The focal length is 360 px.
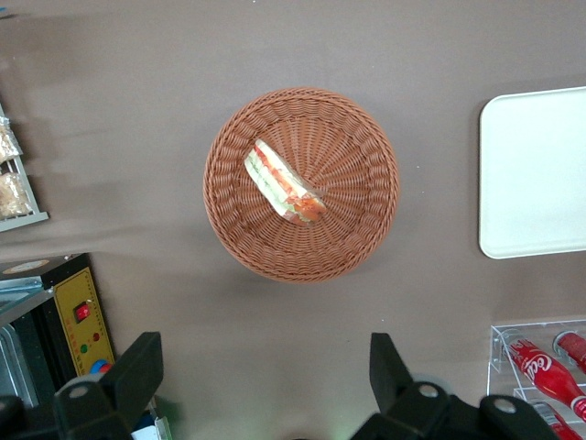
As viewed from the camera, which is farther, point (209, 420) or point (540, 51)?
point (209, 420)

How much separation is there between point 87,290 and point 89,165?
8.16 inches

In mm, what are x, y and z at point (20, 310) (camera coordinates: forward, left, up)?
(448, 349, -108)

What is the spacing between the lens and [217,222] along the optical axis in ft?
1.783

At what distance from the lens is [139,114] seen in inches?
22.19

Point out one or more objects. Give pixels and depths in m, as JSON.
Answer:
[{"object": "sandwich", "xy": [285, 181], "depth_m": 0.476}, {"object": "yellow panel", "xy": [78, 316], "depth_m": 0.558}, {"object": "cream tray", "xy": [536, 175], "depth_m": 0.575}, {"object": "round wicker basket", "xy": [357, 238], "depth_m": 0.570}]

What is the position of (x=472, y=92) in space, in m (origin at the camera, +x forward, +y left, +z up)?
(0.551, -0.277, 0.207)

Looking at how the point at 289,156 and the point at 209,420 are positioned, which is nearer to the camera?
the point at 289,156

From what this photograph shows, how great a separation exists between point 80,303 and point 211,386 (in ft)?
0.915

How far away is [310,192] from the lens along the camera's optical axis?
0.479 m

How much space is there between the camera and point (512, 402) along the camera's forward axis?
0.095m

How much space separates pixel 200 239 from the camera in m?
0.608

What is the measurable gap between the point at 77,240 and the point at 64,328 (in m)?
0.156

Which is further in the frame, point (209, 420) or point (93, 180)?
point (209, 420)

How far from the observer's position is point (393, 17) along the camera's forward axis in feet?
1.739

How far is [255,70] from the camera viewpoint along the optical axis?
0.548 m

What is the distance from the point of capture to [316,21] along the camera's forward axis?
20.97 inches

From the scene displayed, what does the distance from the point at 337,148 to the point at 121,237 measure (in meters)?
0.395
